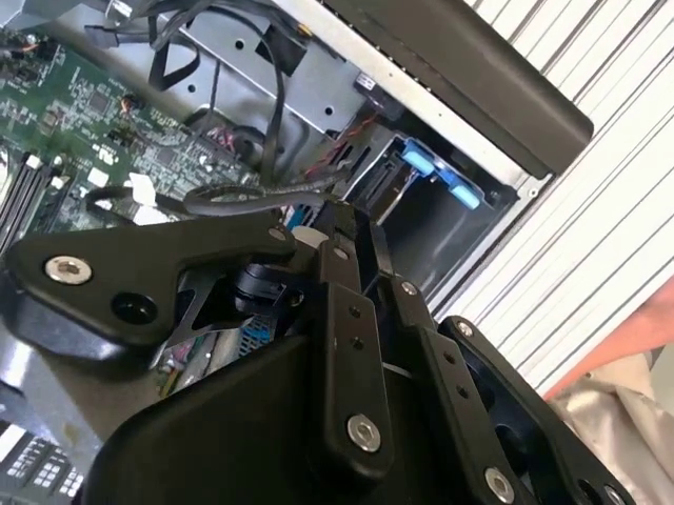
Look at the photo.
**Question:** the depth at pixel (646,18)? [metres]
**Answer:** Its depth is about 0.332 metres.

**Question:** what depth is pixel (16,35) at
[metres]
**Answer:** Maybe 0.284 metres.

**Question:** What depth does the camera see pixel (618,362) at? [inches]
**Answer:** It's 29.9 inches away.

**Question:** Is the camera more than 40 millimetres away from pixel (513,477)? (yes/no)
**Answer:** Yes

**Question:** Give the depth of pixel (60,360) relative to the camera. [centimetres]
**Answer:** About 6.3 centimetres from the camera.

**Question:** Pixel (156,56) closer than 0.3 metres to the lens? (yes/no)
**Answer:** Yes

